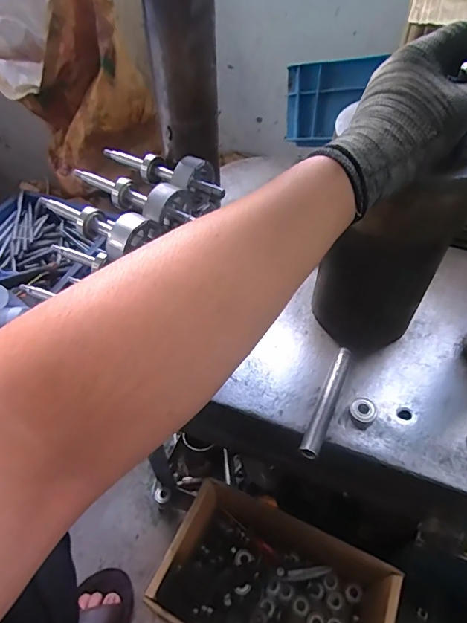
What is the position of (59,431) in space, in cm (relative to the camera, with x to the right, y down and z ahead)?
(-7.4, 5.1, 18.4)

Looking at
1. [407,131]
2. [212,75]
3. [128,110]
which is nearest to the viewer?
[407,131]

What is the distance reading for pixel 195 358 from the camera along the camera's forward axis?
21.5 cm

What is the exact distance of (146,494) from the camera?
34.19 inches

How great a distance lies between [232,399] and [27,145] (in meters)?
1.364

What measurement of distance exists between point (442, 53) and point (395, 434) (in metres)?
0.364

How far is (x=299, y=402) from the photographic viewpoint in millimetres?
504

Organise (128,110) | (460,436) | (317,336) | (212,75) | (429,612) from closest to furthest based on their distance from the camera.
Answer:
(212,75) < (460,436) < (317,336) < (429,612) < (128,110)

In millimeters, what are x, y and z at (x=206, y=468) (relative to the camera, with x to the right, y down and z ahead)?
(-53, 309, 847)

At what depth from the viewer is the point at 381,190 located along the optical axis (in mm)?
302

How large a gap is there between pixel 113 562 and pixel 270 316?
739mm

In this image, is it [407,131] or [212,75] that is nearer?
[407,131]

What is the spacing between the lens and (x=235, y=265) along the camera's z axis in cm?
23.6

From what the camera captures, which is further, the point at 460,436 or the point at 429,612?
the point at 429,612

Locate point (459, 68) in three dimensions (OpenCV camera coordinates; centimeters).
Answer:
(17.6, -18.9, 33.5)

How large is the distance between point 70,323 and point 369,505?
0.584 m

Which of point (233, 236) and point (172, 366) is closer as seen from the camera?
point (172, 366)

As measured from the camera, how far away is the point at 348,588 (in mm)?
722

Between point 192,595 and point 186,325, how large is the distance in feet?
2.237

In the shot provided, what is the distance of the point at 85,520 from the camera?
830 mm

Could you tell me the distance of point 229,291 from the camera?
0.229 meters

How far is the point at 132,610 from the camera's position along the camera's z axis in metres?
0.741

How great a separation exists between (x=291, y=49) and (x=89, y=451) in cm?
100.9
